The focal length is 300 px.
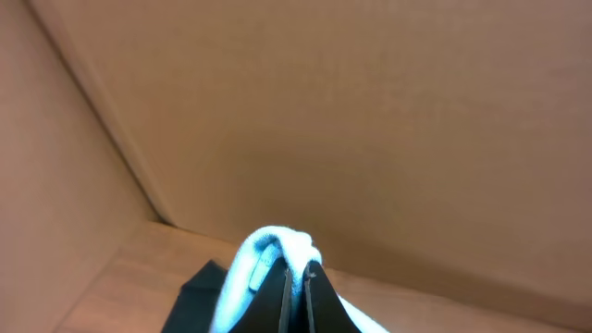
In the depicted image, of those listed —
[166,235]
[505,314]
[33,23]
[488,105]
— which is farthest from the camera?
[166,235]

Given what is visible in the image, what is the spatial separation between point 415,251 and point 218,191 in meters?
0.380

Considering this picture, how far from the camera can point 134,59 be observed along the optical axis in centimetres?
39.5

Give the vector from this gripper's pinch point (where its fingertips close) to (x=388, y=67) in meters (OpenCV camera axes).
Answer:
(0.096, -0.137, 0.216)

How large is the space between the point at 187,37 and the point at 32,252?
1.489ft

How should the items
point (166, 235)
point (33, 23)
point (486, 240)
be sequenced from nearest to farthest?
point (33, 23)
point (486, 240)
point (166, 235)

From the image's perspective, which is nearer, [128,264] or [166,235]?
[128,264]

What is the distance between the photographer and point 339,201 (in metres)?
0.495

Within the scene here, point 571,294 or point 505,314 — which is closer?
point 571,294

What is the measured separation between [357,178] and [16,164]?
1.637ft

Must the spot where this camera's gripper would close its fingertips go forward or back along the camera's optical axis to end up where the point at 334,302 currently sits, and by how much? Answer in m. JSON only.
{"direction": "back", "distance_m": 0.030}

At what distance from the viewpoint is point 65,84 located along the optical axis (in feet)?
1.522

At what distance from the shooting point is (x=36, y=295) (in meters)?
0.522

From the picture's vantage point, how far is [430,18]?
0.267m

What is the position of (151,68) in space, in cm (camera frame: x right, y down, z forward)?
(-19.5, -13.2, 39.9)

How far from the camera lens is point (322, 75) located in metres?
0.338

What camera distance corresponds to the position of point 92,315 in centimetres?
58.9

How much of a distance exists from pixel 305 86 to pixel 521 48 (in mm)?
211

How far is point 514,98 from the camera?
0.988 feet

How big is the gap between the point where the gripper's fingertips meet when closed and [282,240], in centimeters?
1.1

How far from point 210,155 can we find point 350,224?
270 millimetres

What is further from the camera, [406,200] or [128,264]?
[128,264]

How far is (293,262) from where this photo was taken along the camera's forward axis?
87 mm

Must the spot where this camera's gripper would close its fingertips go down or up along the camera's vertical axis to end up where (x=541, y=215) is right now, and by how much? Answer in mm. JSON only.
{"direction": "down", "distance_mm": 32}

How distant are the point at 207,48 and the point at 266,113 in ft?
0.348

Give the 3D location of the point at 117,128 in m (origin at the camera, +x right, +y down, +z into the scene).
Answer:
(-0.311, -0.068, 0.519)

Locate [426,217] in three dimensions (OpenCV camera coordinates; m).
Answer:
(0.203, 0.079, 0.469)
